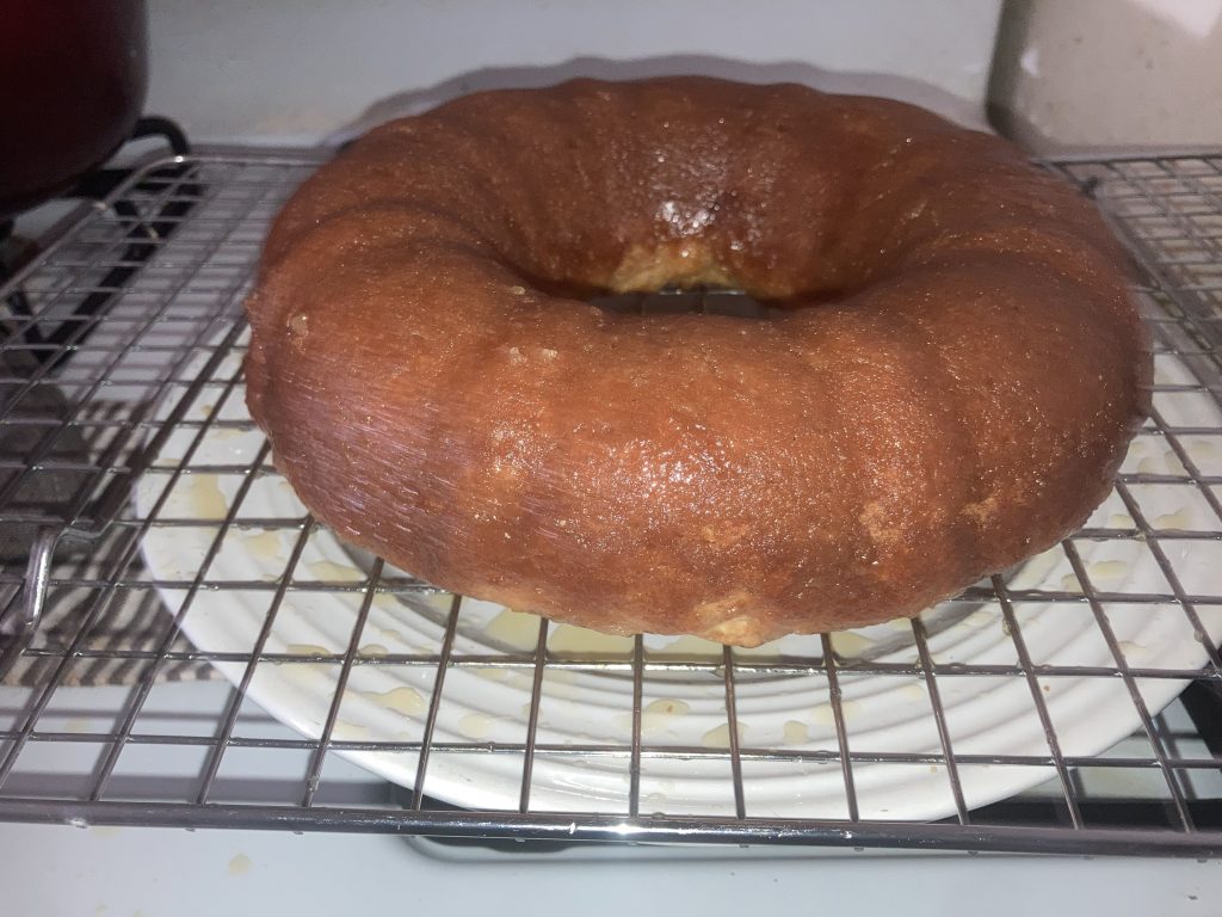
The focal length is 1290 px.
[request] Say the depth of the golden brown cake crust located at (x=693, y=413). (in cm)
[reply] It's 33.6 cm away.
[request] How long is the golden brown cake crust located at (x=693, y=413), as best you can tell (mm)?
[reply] 245 mm, roughly.
